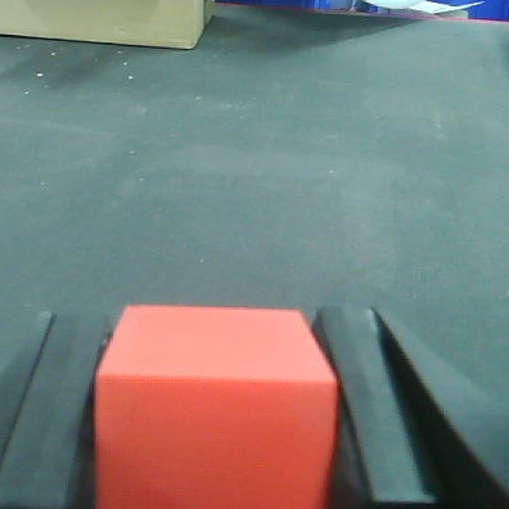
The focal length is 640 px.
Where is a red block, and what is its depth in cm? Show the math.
Position in the image: (217, 399)
Opposite edges: (95, 407), (337, 407)
Size in pixels = 337 − 95 = 242 px
True size ≈ 3.3 cm
Distance = focal length × true size / size in pixels = 640 × 3.3 / 242 = 8.7 cm
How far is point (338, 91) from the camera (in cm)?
93.7
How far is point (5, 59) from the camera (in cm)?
106.2
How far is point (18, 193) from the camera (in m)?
0.675
